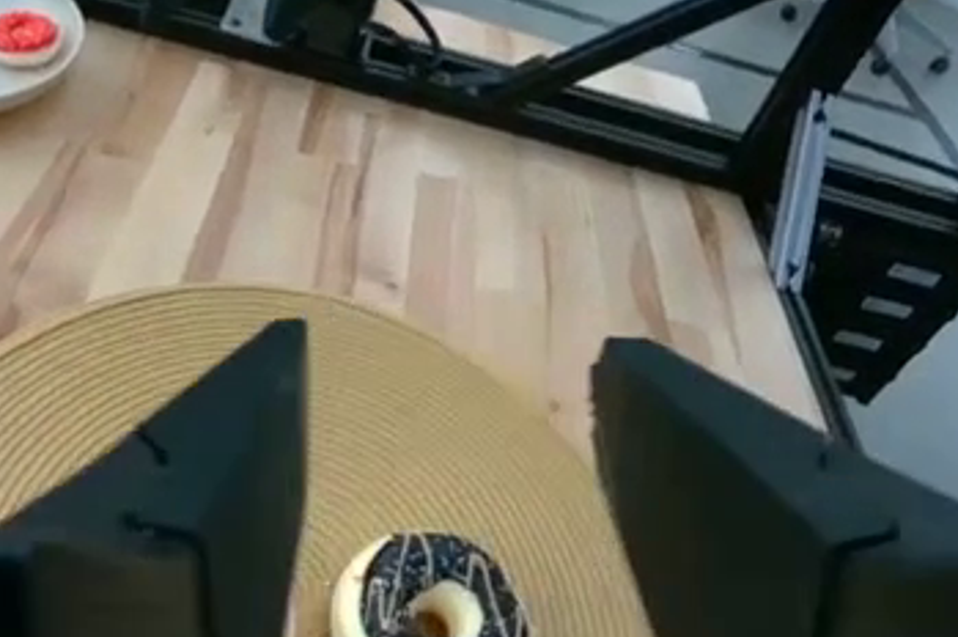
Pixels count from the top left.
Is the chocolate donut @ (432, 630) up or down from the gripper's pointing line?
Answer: Move the gripper down.
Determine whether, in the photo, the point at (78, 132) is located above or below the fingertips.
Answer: The point at (78, 132) appears above the fingertips in the photo.
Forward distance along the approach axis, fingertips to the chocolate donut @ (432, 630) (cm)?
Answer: The chocolate donut @ (432, 630): 19.1 centimeters.
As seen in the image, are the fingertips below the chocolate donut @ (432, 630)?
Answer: No.
